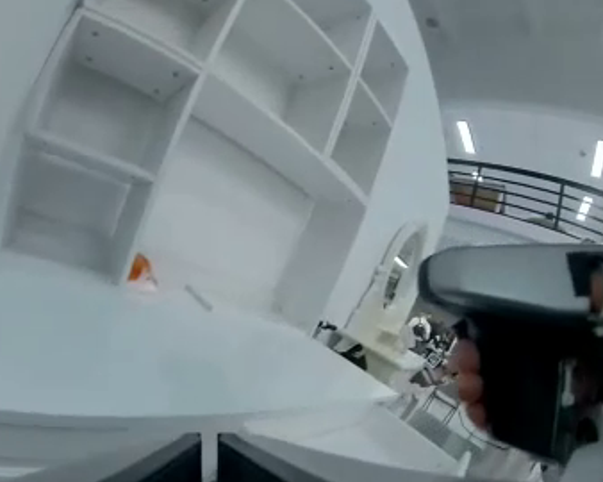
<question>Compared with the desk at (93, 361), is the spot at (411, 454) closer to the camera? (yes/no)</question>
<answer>No</answer>
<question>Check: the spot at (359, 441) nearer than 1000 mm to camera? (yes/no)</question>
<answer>Yes</answer>
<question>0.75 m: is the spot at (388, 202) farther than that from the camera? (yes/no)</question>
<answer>Yes</answer>
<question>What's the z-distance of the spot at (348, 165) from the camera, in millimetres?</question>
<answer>Around 1122 mm</answer>
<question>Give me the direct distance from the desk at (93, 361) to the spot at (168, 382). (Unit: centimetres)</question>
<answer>Around 9.3 cm</answer>
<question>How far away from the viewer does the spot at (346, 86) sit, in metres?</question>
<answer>Around 0.845 m</answer>
